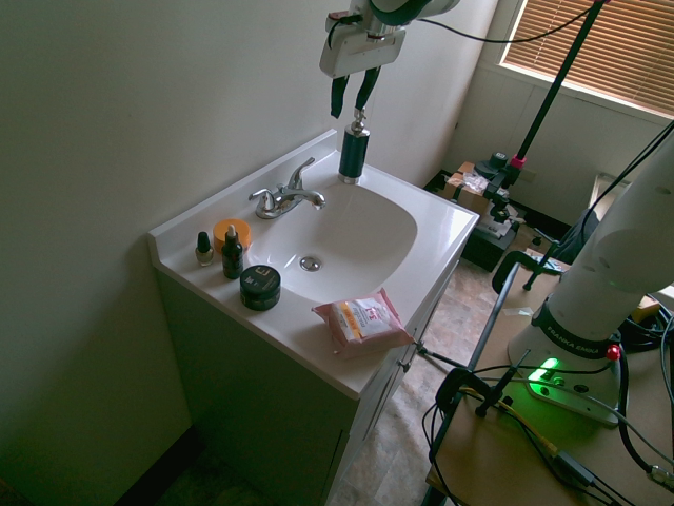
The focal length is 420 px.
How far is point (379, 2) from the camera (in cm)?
58.5
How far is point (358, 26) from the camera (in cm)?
71.8
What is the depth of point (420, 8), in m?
0.578
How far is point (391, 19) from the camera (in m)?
0.598
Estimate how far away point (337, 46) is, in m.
0.703
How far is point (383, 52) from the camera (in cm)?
80.1
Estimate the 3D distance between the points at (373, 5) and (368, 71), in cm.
24.7
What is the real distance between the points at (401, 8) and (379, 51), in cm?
21.6
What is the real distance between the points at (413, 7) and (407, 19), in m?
0.020
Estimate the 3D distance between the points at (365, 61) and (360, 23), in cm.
7.5
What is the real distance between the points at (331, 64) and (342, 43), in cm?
3.9
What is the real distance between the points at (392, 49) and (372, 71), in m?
0.055
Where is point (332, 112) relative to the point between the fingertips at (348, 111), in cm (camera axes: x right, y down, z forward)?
-3.3, 1.3, -3.2
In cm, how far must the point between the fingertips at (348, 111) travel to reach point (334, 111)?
5.0
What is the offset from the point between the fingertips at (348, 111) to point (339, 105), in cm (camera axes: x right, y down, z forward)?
-1.8, 0.8, -5.4
